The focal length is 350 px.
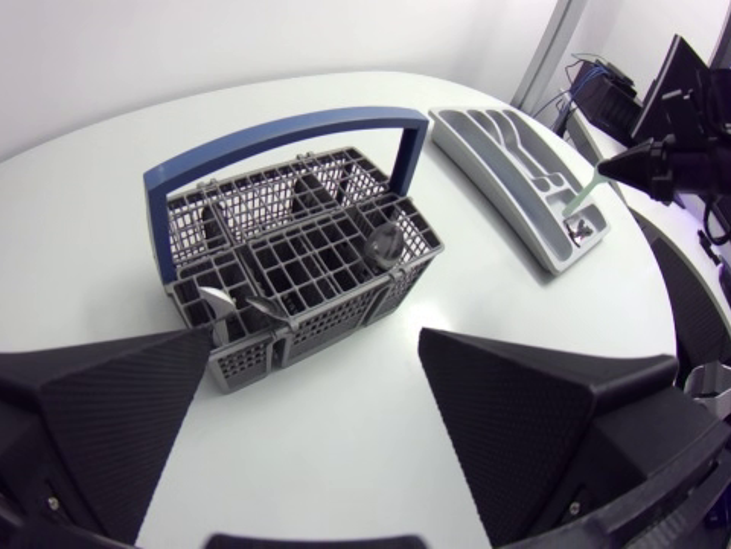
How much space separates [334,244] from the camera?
0.265 m

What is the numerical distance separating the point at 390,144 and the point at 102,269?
0.487 meters

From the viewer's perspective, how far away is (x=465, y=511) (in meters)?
0.284

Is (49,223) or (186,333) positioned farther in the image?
(49,223)

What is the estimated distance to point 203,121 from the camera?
494 mm

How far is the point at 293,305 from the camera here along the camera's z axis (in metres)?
0.246

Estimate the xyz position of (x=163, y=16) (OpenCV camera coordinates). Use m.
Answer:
(-0.320, -0.429, 0.379)

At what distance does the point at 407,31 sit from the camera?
71.2 centimetres

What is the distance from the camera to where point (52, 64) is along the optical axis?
0.303 m

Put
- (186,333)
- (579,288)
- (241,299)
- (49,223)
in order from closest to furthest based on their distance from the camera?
(186,333)
(241,299)
(49,223)
(579,288)

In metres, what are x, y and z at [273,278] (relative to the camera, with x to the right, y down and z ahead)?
(-0.067, 0.003, 0.247)

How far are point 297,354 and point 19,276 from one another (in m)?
0.373

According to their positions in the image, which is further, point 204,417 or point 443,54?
point 443,54

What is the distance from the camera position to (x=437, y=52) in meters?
0.831

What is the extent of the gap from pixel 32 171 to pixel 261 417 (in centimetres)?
53.7

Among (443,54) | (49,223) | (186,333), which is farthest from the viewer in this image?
(443,54)

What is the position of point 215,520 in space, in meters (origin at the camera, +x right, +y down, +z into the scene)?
(-0.120, 0.221, 0.226)

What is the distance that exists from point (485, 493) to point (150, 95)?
0.712 metres

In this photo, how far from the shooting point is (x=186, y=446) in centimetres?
25.5

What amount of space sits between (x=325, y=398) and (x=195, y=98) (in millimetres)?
567

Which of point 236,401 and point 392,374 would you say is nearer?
point 236,401

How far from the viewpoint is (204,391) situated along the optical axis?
0.288 metres

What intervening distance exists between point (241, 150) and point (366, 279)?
13.5 cm
